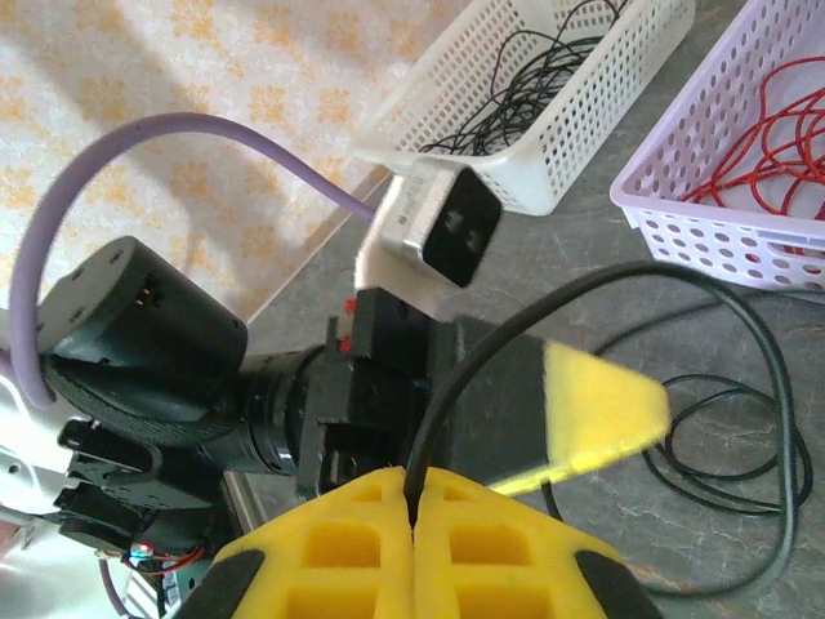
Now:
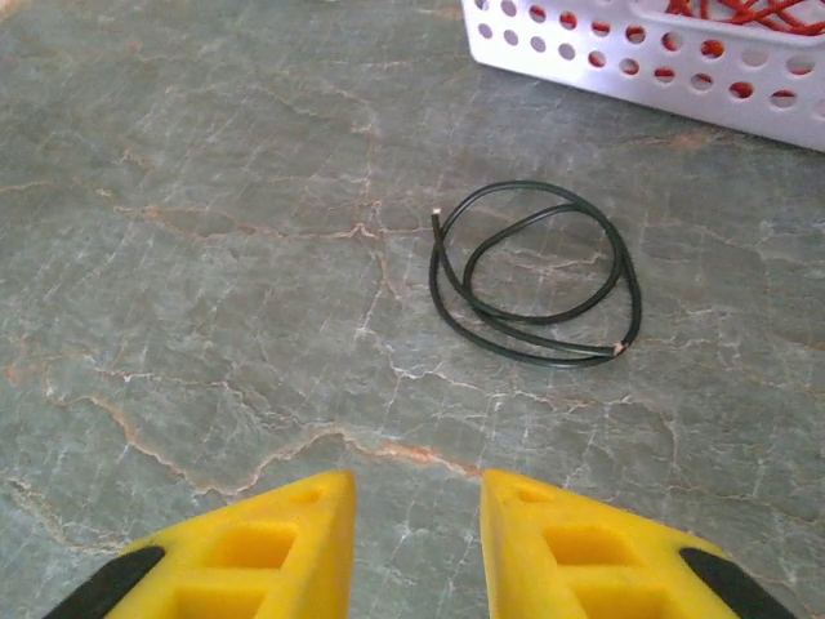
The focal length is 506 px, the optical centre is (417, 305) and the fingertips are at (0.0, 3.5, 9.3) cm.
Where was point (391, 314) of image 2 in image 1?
[614, 467]
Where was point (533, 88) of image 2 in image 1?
[707, 284]
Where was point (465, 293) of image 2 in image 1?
[668, 454]
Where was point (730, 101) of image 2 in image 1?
out of view
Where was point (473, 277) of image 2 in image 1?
[673, 442]
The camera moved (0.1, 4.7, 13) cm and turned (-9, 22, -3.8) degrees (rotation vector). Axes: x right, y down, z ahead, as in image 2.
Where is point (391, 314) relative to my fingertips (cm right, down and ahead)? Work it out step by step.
Same point in image 1: (614, 467)
Lens distortion: small
Corrected for the turn = (614, 467) rotated by (9, -22, 3.8) degrees = (400, 380)
Parallax in y = 380 - 314 = 66 px
Pixels from centre = 380 - 305 = 75 px
Depth = (focal length * move down - pixels from centre * move ahead) / parallax = (506 * 4.7 - 75 * 13) / 66 = (2378.2 - 975) / 66 = 1403.2 / 66 = 21.3 cm
Right of the camera = (x - centre x) * depth / focal length = (391 - 417) * 21.3 / 506 = -1.1 cm
Down from the camera = (y - centre y) * depth / focal length = (314 - 305) * 21.3 / 506 = 0.4 cm
From the fingertips = (right, down, depth) - fingertips = (-1.1, 0.4, 21.3) - (0.0, 3.5, 9.3) = (-1.1, -3.1, 12.0) cm
Is that point where the fingertips would close? no
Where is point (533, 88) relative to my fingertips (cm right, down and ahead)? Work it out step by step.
Same point in image 1: (707, 284)
Lens distortion: small
Corrected for the turn = (707, 284) rotated by (9, -22, 3.8) degrees = (492, 221)
Parallax in y = 221 - 88 = 133 px
Pixels from centre = 221 - 305 = -84 px
Depth = (focal length * move down - pixels from centre * move ahead) / parallax = (506 * 4.7 - (-84) * 13) / 133 = (2378.2 - (-1092)) / 133 = 3470.2 / 133 = 26.1 cm
Right of the camera = (x - centre x) * depth / focal length = (533 - 417) * 26.1 / 506 = 6.0 cm
Down from the camera = (y - centre y) * depth / focal length = (88 - 305) * 26.1 / 506 = -11.2 cm
From the fingertips = (right, down, depth) - fingertips = (6.0, -11.2, 26.1) - (0.0, 3.5, 9.3) = (6.0, -14.7, 16.8) cm
Is that point where the fingertips would close? no
